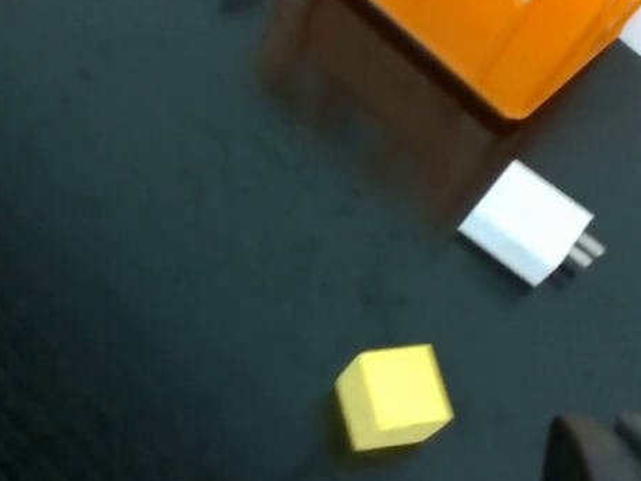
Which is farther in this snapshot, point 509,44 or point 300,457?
point 509,44

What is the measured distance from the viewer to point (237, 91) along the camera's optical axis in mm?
478

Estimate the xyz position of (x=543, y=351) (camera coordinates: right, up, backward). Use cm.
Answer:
(11.6, -5.8, -45.2)

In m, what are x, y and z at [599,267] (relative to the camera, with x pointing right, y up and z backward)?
(0.156, -0.015, -0.490)

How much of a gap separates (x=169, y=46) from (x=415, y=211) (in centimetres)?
16.7

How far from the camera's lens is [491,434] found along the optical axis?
1.375 ft

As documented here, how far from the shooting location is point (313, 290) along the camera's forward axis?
1.411ft

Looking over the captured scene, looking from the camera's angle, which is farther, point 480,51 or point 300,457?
point 480,51

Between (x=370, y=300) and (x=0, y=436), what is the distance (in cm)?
18.8

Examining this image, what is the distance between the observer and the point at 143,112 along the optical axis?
1.486ft

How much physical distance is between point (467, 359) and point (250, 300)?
0.377ft

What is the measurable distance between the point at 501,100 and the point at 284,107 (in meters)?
0.133

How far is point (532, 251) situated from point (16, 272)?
0.260 metres

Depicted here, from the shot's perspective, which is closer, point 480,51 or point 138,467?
point 138,467

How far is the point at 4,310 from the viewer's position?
37.9 cm

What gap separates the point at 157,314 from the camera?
0.399 meters

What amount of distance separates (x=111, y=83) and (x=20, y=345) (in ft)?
0.517

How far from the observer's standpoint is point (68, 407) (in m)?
0.366

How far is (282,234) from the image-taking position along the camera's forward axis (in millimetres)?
441

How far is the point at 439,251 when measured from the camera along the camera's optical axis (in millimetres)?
464

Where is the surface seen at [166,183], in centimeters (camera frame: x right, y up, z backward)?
(-8.0, 3.0, -43.6)
